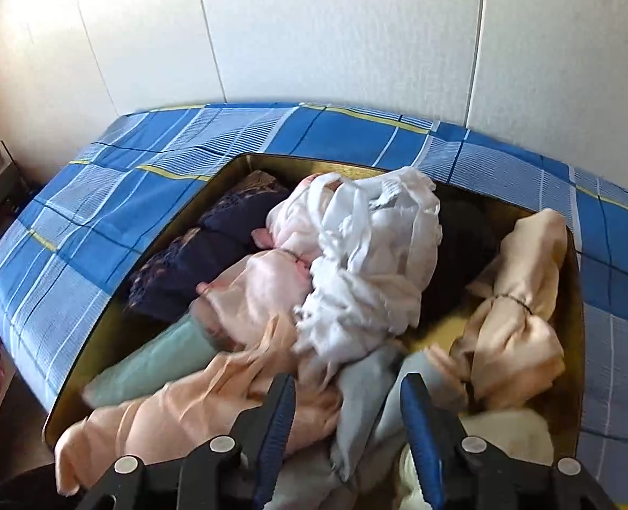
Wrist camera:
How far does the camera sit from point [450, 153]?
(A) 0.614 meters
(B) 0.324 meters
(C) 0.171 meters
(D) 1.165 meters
(B)
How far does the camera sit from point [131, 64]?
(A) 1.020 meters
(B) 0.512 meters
(B)
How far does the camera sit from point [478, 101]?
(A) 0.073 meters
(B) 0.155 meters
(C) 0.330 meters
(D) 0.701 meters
(C)
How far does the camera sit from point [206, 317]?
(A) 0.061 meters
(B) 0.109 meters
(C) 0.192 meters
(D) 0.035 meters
(C)
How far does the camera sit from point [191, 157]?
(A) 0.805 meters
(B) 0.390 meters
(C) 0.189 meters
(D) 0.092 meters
(B)
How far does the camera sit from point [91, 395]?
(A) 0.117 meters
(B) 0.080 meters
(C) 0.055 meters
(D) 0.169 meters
(D)
